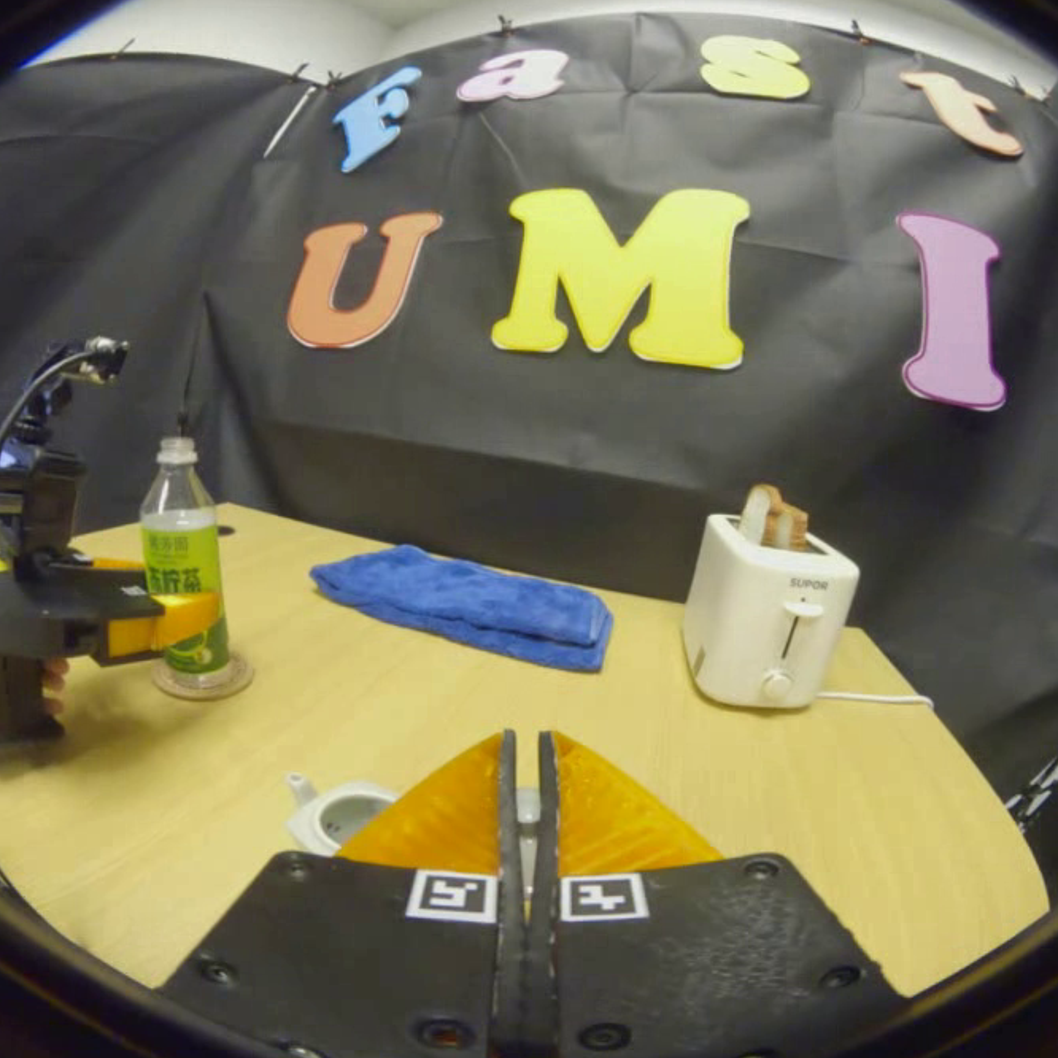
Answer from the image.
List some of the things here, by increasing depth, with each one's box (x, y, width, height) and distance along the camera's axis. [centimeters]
- round coaster: [151, 653, 103, 48], 34.9 cm
- white toaster: [683, 515, 176, 194], 38.6 cm
- blue towel: [310, 545, 303, 125], 51.9 cm
- yellow letter: [492, 189, 258, 181], 56.2 cm
- orange letter: [288, 211, 154, 137], 78.9 cm

